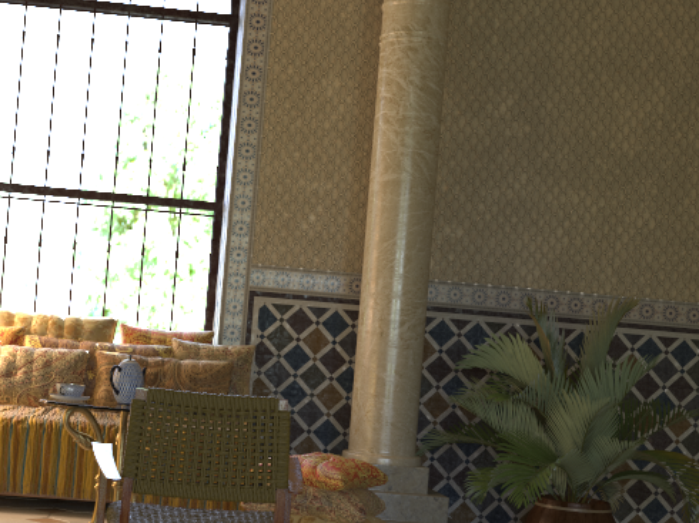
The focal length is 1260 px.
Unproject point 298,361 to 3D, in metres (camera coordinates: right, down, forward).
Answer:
(-0.46, 0.91, 11.42)

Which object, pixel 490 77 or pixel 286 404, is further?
pixel 490 77

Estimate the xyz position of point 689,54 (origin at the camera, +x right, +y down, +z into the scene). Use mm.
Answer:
(3180, -1932, 12212)

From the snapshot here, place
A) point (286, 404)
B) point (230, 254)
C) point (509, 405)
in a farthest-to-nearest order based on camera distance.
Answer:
point (230, 254) > point (509, 405) > point (286, 404)

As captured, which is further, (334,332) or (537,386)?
(334,332)

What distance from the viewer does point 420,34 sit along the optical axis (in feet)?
35.6

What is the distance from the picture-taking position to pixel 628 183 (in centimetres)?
1204

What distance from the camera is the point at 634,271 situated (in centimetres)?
1199

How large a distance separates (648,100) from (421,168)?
2.66m

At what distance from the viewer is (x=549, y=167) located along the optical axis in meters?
11.9

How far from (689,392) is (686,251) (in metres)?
1.32

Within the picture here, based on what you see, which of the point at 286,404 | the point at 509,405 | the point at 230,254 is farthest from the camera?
the point at 230,254

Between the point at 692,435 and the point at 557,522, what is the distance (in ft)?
8.00

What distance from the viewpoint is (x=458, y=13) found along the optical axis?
11.9 metres

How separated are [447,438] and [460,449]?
880mm

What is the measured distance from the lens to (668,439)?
11939mm

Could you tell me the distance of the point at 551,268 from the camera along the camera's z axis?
1186 centimetres

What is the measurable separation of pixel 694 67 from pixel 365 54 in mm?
3120

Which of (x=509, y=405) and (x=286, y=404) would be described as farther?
(x=509, y=405)

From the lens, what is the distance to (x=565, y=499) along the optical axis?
35.2ft

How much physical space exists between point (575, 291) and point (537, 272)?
404mm

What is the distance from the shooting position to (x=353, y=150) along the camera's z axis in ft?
38.1

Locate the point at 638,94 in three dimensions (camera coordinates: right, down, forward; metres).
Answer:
(2.69, -1.55, 12.10)
